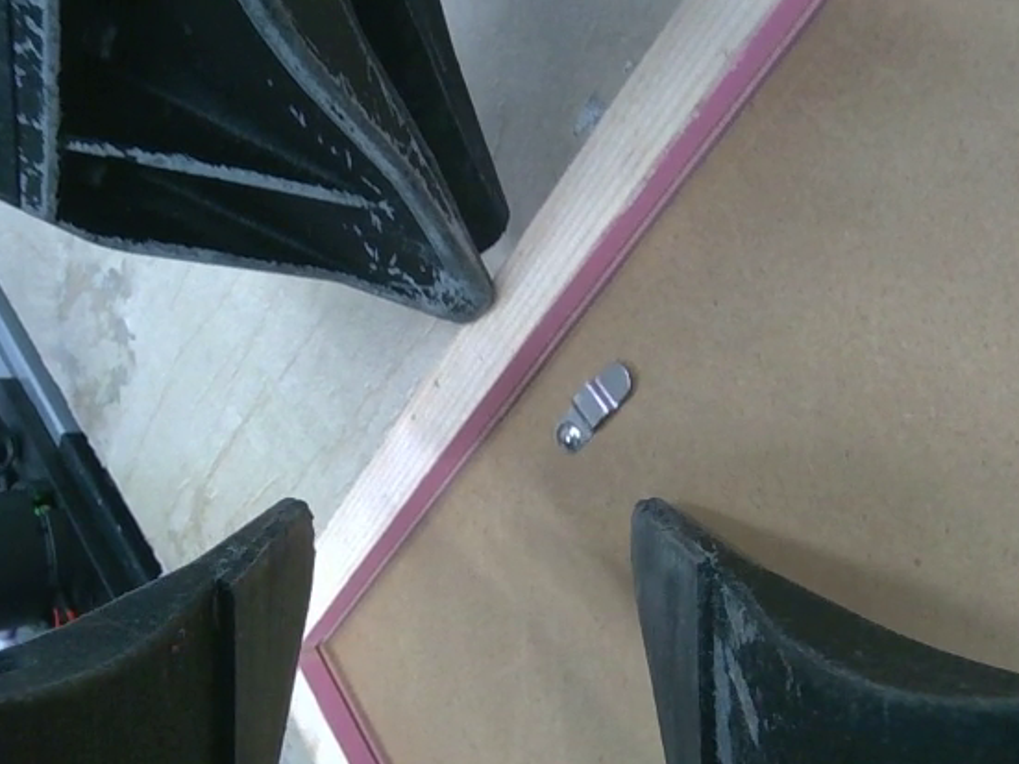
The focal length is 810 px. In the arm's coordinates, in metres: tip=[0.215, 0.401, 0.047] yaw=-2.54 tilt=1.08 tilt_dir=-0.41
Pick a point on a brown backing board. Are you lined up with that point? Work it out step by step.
Brown backing board: at (920, 313)
Spot straight below the gripper: (567, 501)
Error right in the picture ~ 0.067 m
Error up in the picture ~ 0.035 m
Picture right, in the arm's axes = (cos(yaw), sin(yaw)) = (cos(-2.54), sin(-2.54)) = (-0.824, -0.566)
Picture up, in the arm's axes = (-sin(yaw), cos(yaw)) = (0.566, -0.824)
Move = error right * picture right + error up * picture up = 0.067 * (-0.824, -0.566) + 0.035 * (0.566, -0.824) = (-0.035, -0.067) m
Target = tip + move = (0.215, 0.401) + (-0.035, -0.067) = (0.180, 0.334) m
Distance to move = sqrt((-0.035)**2 + (-0.067)**2) = 0.076 m
Lined up (within 0.02 m)? 0.076 >= 0.02, so no
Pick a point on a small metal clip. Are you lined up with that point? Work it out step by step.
Small metal clip: at (605, 391)
Spot straight below the gripper: (567, 501)
Error right in the picture ~ 0.010 m
Error up in the picture ~ 0.023 m
Picture right, in the arm's axes = (cos(yaw), sin(yaw)) = (cos(-2.54), sin(-2.54)) = (-0.824, -0.566)
Picture up, in the arm's axes = (-sin(yaw), cos(yaw)) = (0.566, -0.824)
Move = error right * picture right + error up * picture up = 0.010 * (-0.824, -0.566) + 0.023 * (0.566, -0.824) = (0.005, -0.025) m
Target = tip + move = (0.215, 0.401) + (0.005, -0.025) = (0.220, 0.376) m
Distance to move = sqrt(0.005**2 + (-0.025)**2) = 0.025 m
Lined up (within 0.02 m)? 0.025 >= 0.02, so no
